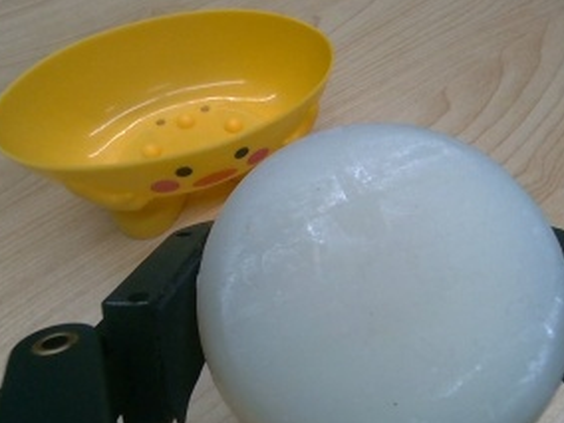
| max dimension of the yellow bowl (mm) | 111 |
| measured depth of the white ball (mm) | 66 |
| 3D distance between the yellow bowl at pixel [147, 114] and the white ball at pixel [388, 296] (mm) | 160 |
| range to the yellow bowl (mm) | 187 |
